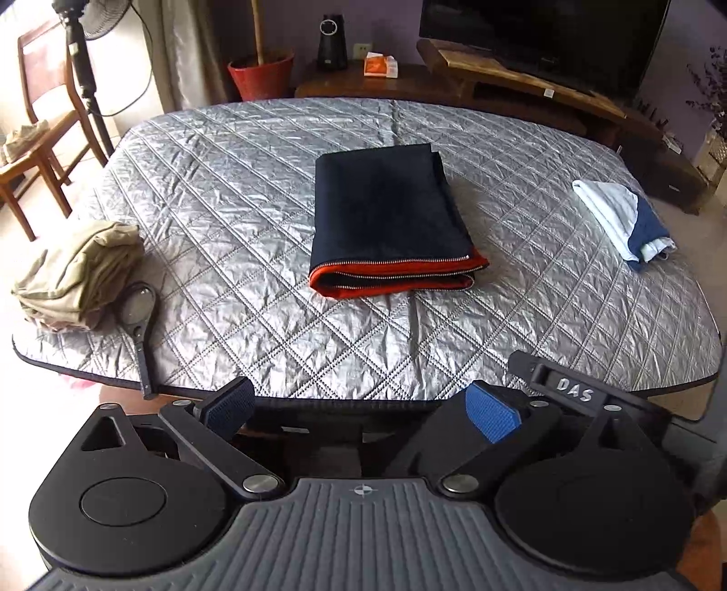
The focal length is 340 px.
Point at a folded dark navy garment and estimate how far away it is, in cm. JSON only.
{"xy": [386, 214], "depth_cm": 41.9}
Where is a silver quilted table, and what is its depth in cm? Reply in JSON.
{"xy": [523, 318], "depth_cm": 37.9}
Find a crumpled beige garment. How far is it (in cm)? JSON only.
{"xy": [77, 273], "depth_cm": 30.1}
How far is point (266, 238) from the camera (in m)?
0.429
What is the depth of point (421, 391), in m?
0.329
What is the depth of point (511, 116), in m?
1.012
